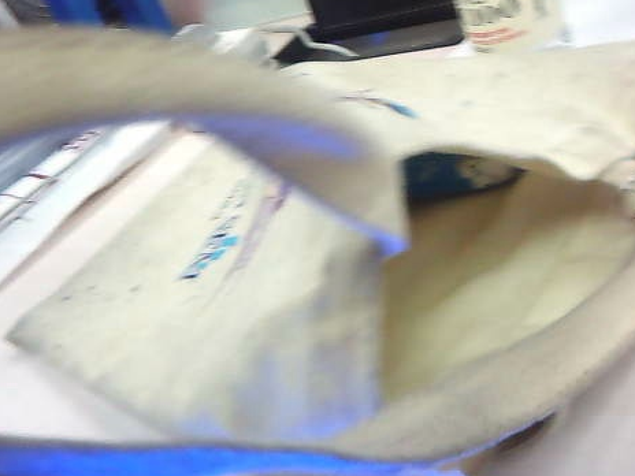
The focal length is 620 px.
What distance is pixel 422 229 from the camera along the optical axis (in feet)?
1.13

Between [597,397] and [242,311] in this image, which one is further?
[242,311]

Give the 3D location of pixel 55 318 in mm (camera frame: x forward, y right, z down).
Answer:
(445, -191, 58)

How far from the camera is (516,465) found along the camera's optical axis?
0.23 m

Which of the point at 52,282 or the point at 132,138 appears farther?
the point at 132,138

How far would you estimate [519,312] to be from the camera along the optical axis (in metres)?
0.28

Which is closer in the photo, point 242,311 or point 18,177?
point 242,311

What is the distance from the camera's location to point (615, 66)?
318 millimetres

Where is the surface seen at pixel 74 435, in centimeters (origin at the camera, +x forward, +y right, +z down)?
(34.7, -13.8, 11.2)

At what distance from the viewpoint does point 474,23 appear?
42.6 cm

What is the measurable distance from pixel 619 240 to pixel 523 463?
10.9cm

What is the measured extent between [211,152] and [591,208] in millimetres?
323

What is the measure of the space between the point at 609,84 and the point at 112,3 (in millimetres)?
767

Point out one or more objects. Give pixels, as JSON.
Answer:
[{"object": "glasses case", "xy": [459, 174]}]

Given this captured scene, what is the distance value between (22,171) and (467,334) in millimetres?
563

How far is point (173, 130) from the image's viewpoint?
672 millimetres

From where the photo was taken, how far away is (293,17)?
81.6 cm

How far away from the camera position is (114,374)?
0.36 meters
